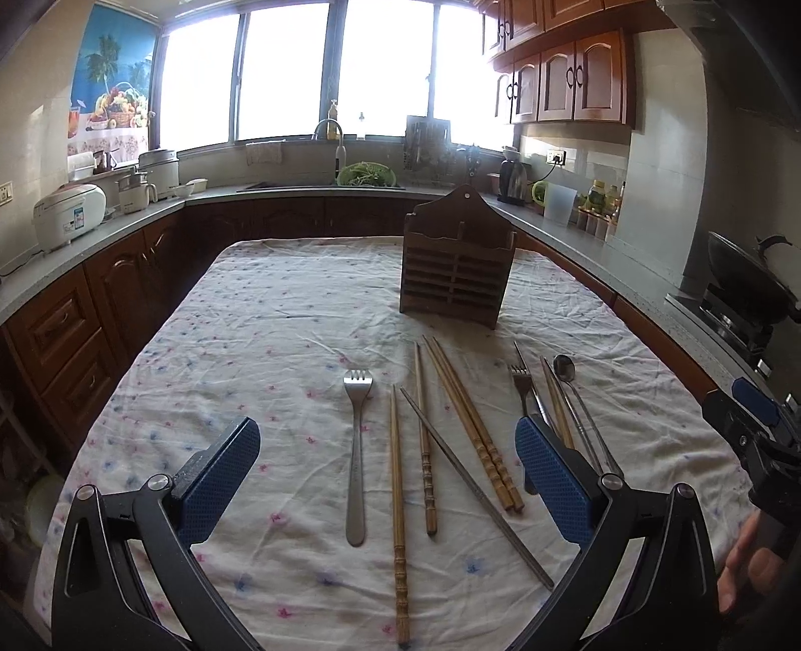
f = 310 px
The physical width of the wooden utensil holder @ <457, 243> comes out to 5.7 inches.
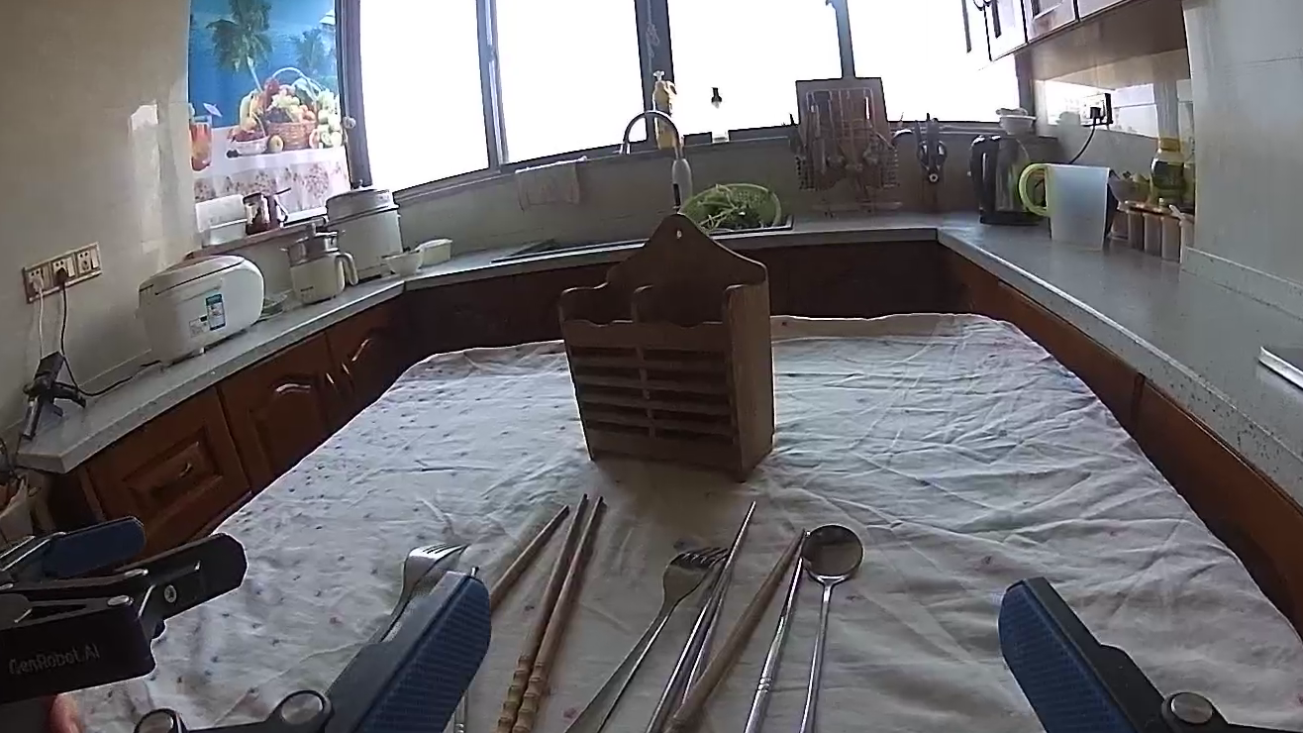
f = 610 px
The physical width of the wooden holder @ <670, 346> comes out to 6.3 inches.
